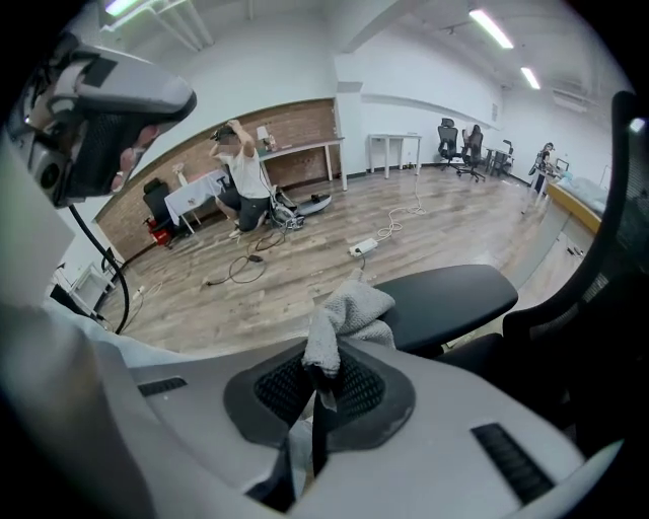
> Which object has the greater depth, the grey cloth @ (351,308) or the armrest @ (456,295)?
armrest
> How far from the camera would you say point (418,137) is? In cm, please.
194.4
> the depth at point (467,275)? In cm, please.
15.9
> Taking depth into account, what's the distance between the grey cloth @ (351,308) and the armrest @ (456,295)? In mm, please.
132
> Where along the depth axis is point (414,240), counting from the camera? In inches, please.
45.2
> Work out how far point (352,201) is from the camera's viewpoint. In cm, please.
184.6
